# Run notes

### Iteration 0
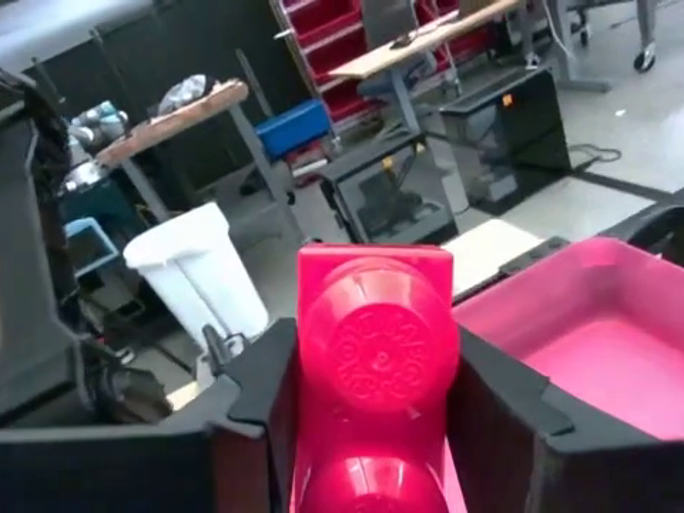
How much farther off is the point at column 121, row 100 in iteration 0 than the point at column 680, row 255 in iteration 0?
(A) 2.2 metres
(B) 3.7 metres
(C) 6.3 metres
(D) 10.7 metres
B

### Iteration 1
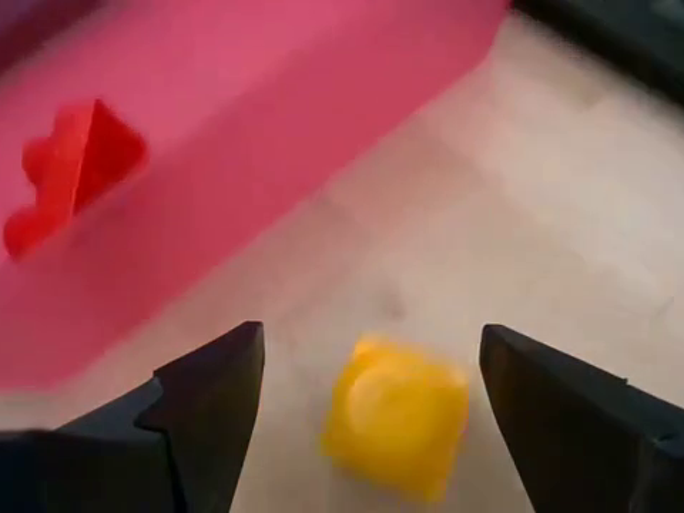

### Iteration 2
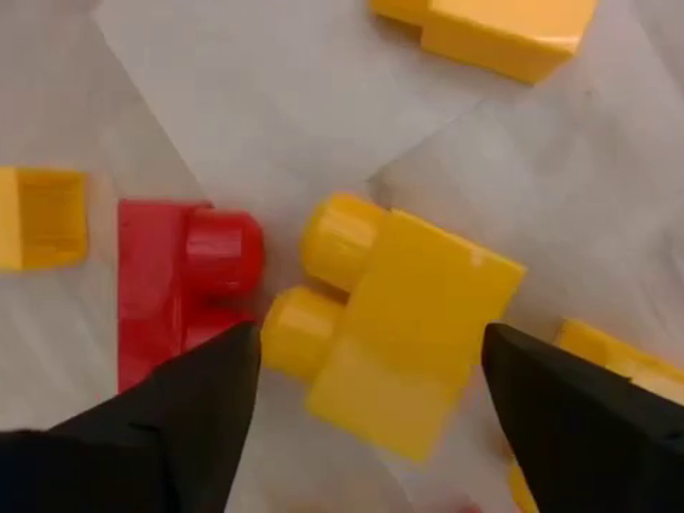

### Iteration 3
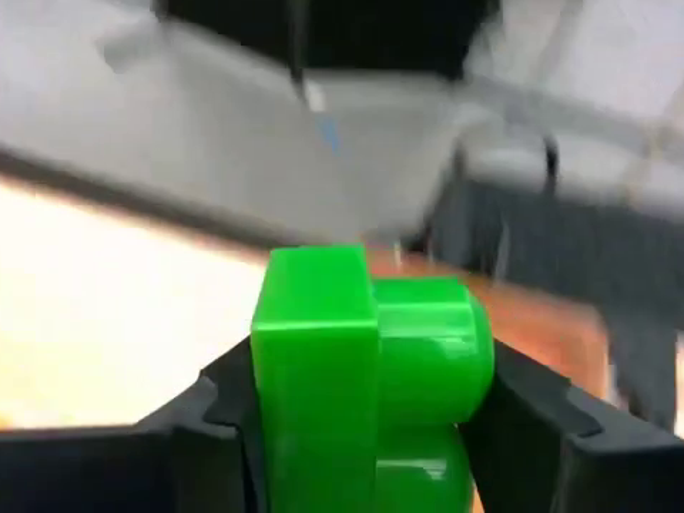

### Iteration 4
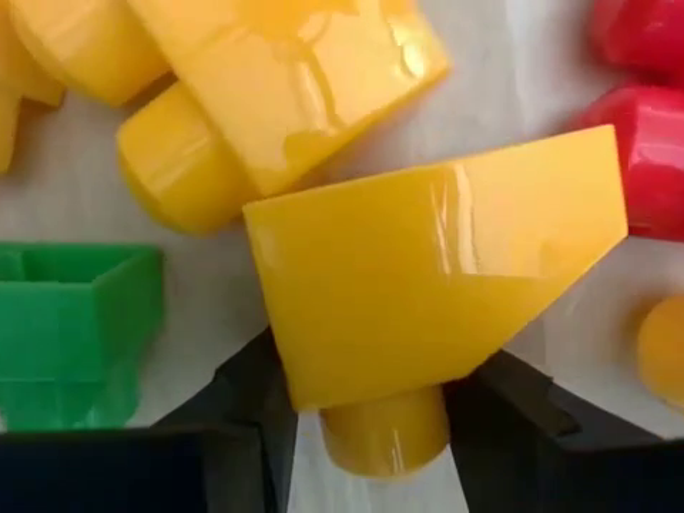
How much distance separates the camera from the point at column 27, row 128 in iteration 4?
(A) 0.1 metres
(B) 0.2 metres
A
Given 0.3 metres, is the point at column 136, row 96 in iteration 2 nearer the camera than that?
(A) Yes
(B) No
A
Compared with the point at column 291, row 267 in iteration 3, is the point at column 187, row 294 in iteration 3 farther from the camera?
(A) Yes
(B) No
A
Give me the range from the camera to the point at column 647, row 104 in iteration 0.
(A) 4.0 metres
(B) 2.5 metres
B
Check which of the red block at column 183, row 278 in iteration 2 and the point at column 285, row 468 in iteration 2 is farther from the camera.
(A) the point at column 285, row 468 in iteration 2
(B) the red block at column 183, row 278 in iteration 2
A
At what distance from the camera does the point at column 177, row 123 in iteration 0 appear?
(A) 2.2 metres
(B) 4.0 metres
A
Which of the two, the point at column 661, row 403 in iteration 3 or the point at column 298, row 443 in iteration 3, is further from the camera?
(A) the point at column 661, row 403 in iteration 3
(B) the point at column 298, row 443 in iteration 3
A
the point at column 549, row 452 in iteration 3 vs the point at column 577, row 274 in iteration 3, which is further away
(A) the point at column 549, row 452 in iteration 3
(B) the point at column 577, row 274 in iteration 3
B
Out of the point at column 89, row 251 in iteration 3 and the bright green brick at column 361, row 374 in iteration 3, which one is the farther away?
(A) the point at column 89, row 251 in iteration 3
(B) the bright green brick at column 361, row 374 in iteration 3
A
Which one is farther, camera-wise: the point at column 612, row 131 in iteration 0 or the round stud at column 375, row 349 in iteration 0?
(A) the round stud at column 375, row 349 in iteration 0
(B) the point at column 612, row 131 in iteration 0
B
